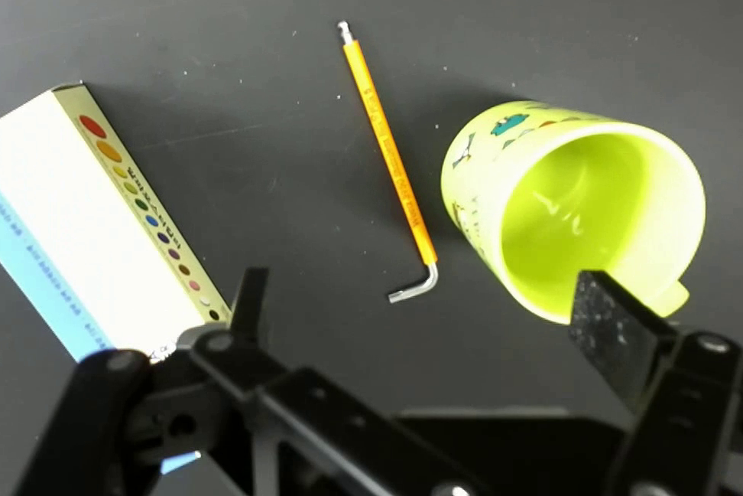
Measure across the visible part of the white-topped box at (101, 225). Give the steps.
Actual size ≈ 8.3 cm
Endpoints: (14, 282), (153, 192)
Apparent size = √((153 - 14)² + (282 - 192)²) = 166 px
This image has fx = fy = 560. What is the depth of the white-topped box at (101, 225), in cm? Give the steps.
Depth = focal length · actual size / apparent size = 560 · 8.3 / 166 = 28.0 cm
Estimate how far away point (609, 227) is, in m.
0.27
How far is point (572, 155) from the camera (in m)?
0.30
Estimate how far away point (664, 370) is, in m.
0.10
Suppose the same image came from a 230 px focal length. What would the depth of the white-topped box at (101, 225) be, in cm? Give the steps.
Depth = focal length · actual size / apparent size = 230 · 8.3 / 166 = 11.5 cm
